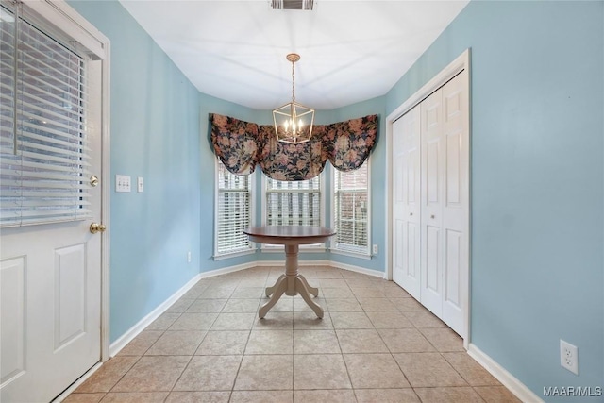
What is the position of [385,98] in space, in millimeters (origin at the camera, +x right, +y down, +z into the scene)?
(1125, -1386, 3365)

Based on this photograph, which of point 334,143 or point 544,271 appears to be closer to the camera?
point 544,271

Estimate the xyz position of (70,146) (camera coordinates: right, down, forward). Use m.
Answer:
(-1.27, -0.30, 1.37)

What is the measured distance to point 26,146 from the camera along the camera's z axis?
1151 mm

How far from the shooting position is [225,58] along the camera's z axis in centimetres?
248

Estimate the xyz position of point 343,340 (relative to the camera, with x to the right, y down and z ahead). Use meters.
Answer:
(0.32, 1.05, 1.89)

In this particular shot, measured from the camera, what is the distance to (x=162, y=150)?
2383mm

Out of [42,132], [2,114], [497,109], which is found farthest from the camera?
[497,109]

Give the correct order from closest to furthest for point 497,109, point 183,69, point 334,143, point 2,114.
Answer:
point 2,114
point 497,109
point 183,69
point 334,143

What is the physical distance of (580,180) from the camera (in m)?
1.08

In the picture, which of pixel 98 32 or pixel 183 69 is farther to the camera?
pixel 183 69

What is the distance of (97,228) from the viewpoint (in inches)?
60.7

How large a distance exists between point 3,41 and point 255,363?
81.2 inches

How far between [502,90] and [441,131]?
688mm

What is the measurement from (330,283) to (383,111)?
2384 mm

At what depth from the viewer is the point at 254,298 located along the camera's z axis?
2.66 m

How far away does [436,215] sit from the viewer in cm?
226

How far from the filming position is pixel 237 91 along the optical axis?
3.21 meters

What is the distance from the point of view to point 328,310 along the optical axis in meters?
2.41

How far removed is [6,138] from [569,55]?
2.51 m

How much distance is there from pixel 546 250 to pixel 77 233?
2.50 metres

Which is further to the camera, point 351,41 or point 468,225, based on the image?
point 351,41

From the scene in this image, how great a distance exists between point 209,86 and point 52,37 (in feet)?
6.29
